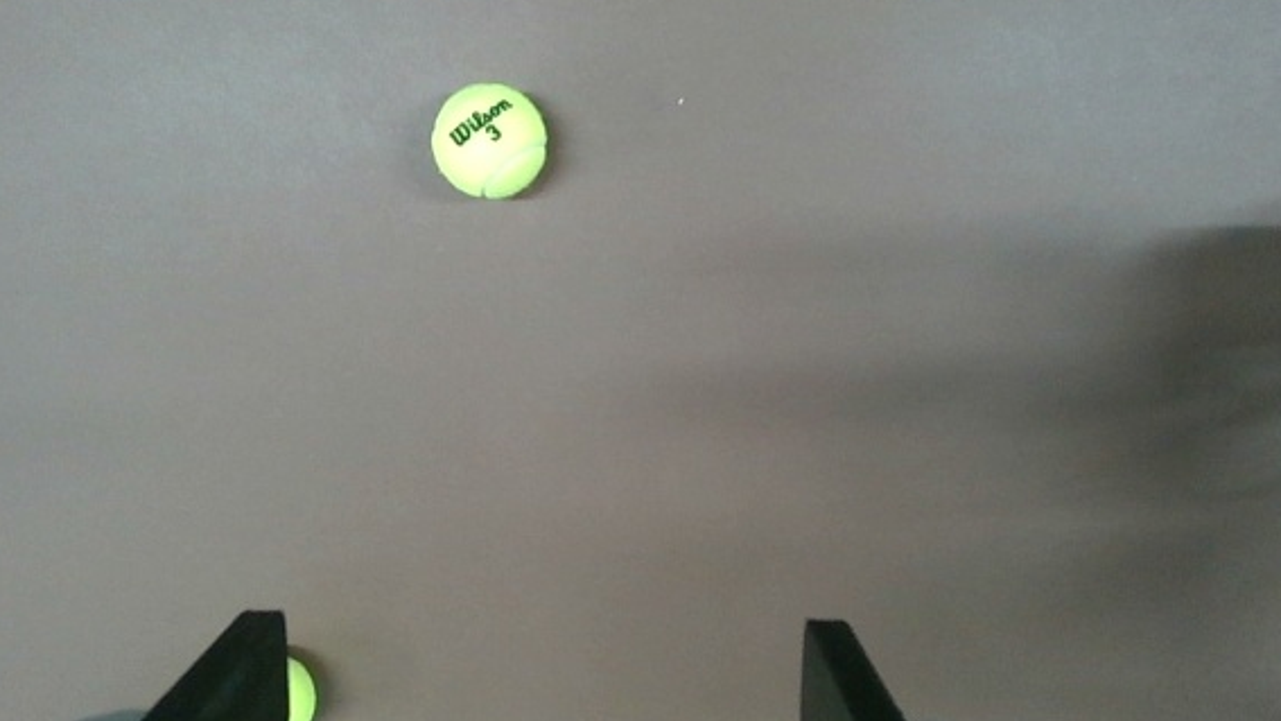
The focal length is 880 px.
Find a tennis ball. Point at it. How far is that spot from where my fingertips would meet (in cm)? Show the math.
Where the fingertips would meet: pixel (546, 668), depth ≈ 16.4 cm
Tennis ball: pixel (491, 136), depth ≈ 50.8 cm
Forward = object depth − fingertip depth = 50.8 − 16.4 = 34.4 cm
Right of the fingertips ≈ -5.3 cm
Down from the fingertips ≈ -17.8 cm
Total distance = √(forward² + right² + down²) = √(34.4² + (-5.3)² + (-17.8)²) = 39.1 cm
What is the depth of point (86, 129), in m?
0.564
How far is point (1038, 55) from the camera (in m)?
0.558
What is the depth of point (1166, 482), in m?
0.616
